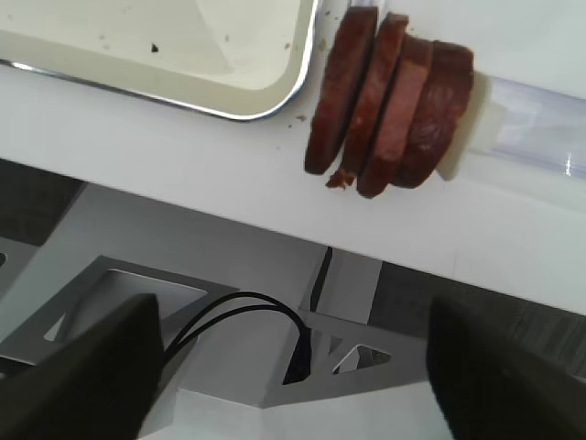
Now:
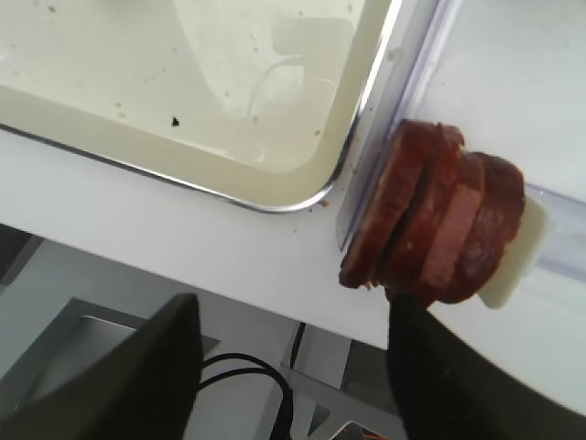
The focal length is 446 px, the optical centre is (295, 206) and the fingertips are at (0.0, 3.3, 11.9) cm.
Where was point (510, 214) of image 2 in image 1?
[459, 89]
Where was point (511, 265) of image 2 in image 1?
[464, 138]
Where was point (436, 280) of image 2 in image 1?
[389, 154]
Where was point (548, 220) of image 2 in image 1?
[491, 89]
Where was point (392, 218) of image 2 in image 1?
[337, 93]
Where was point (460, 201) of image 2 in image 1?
[406, 77]
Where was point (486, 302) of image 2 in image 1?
[443, 176]
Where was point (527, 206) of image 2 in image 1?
[475, 81]
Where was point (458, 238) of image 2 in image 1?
[407, 113]
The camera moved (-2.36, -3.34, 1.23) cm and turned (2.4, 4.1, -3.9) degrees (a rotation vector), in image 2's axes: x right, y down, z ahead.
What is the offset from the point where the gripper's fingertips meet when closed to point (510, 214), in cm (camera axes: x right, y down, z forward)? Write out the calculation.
Same point in image 1: (459, 89)
Lens distortion: small
Without the rotation = (459, 89) rotated by (-2.4, -4.1, 3.9) degrees = (429, 121)
Shift in y = 121 - 214 = -93 px
Pixels from centre = 121 - 206 = -85 px
Depth = (focal length * move down - pixels from centre * move ahead) / shift = (446 * (-3.34) - (-85) * 1.23) / (-93) = (-1489.64 - (-104.55)) / (-93) = -1385.09 / (-93) = 14.9 cm
Right of the camera = (x - centre x) * depth / focal length = (510 - 295) * 14.9 / 446 = 7.2 cm
Down from the camera = (y - centre y) * depth / focal length = (214 - 206) * 14.9 / 446 = 0.3 cm
Offset = (right, down, depth) - fingertips = (7.2, 0.3, 14.9) - (0.0, 3.3, 11.9) = (7.2, -3.0, 3.0) cm
If I closed now, would that point be between the fingertips? no
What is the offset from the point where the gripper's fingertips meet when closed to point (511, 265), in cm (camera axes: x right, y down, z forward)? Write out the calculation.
Same point in image 1: (464, 138)
Lens distortion: small
Without the rotation = (464, 138) rotated by (-2.4, -4.1, 3.9) degrees = (431, 169)
Shift in y = 169 - 265 = -96 px
Pixels from centre = 169 - 206 = -37 px
Depth = (focal length * move down - pixels from centre * move ahead) / shift = (446 * (-3.34) - (-37) * 1.23) / (-96) = (-1489.64 - (-45.51)) / (-96) = -1444.13 / (-96) = 15.0 cm
Right of the camera = (x - centre x) * depth / focal length = (511 - 295) * 15.0 / 446 = 7.3 cm
Down from the camera = (y - centre y) * depth / focal length = (265 - 206) * 15.0 / 446 = 2.0 cm
Offset = (right, down, depth) - fingertips = (7.3, 2.0, 15.0) - (0.0, 3.3, 11.9) = (7.3, -1.3, 3.1) cm
If I closed now, would that point be between the fingertips? no
